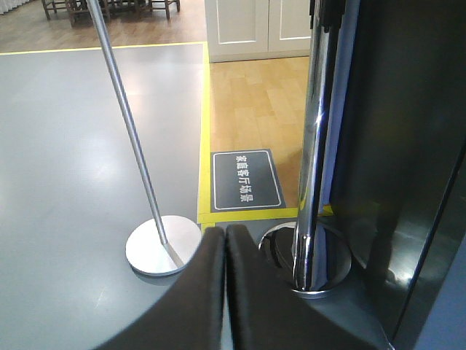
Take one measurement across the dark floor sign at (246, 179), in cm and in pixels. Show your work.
Actual size ~ 29.5 cm
Opposite edges: (212, 182), (277, 178)
Size in pixels = sqrt((277 - 212)**2 + (182 - 178)**2) = 65 px
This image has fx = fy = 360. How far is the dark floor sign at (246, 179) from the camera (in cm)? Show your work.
Depth = focal length * actual size / size in pixels = 360 * 29.5 / 65 = 163.4 cm
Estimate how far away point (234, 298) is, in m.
0.088
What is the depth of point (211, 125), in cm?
207.0
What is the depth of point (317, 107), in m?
0.899
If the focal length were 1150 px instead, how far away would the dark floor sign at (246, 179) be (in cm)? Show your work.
Depth = focal length * actual size / size in pixels = 1150 * 29.5 / 65 = 521.9 cm
